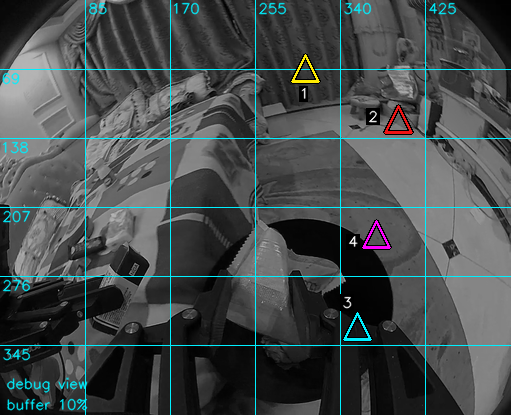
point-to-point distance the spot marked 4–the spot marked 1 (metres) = 1.783
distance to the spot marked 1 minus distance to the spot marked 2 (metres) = 0.341
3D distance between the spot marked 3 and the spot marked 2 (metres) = 1.757
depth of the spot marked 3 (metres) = 0.069
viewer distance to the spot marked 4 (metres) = 0.679
